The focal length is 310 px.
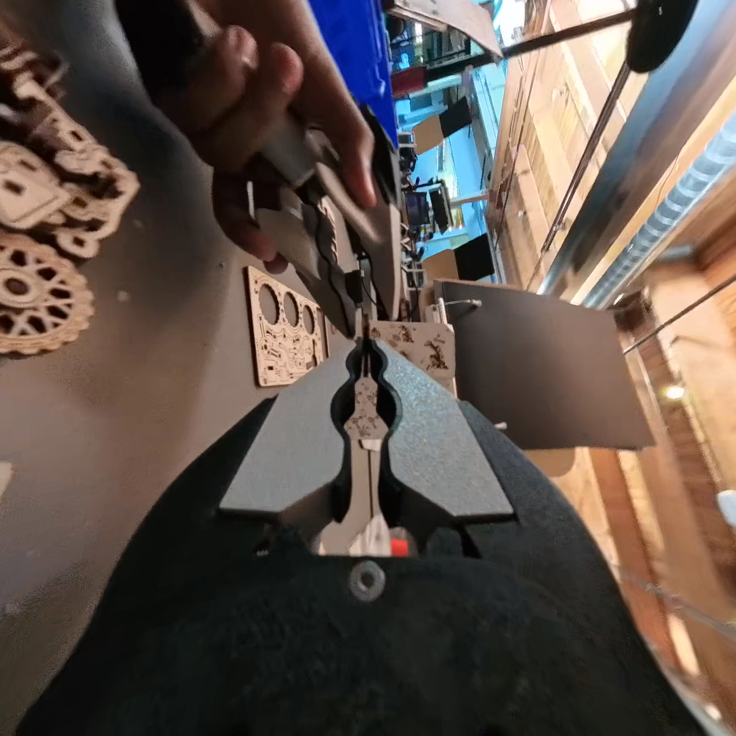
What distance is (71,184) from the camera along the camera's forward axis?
9.1 centimetres

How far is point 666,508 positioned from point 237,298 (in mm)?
5045

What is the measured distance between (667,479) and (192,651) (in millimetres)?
5088

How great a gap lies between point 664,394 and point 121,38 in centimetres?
483.7

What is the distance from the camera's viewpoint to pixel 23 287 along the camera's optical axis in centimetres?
8.0

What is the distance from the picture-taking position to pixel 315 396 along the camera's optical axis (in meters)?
0.096

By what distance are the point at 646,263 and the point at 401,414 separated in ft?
12.194

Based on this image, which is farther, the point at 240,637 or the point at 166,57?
the point at 166,57

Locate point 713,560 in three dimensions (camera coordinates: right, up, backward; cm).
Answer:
(354.9, -197.4, -317.1)

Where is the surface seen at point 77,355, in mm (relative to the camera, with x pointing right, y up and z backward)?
(-106, 4, -113)

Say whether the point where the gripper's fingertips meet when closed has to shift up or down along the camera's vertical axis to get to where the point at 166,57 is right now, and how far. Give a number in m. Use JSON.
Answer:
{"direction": "up", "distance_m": 0.115}

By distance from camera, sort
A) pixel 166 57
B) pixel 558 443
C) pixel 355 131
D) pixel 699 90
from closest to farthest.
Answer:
pixel 166 57 → pixel 355 131 → pixel 558 443 → pixel 699 90

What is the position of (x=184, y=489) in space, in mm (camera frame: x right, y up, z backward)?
(-40, -27, -68)

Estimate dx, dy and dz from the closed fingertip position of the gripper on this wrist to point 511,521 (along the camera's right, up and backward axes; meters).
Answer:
(0.029, -0.046, 0.090)

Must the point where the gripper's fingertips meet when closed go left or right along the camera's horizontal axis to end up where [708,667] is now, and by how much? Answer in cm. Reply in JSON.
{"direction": "right", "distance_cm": 342.7}

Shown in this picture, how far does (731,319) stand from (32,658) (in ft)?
13.642

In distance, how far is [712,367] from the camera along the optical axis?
269.4 centimetres

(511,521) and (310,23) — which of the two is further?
(310,23)

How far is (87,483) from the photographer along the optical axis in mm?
111

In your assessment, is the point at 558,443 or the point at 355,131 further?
the point at 558,443

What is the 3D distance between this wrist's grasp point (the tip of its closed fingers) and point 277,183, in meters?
0.103

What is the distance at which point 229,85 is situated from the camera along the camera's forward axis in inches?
5.15

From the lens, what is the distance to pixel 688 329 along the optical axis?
2847mm

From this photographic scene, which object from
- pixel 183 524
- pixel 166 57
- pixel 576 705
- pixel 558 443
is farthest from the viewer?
pixel 558 443

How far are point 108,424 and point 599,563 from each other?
0.518 ft

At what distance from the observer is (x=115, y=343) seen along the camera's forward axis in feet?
0.417

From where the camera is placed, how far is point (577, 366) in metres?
0.569
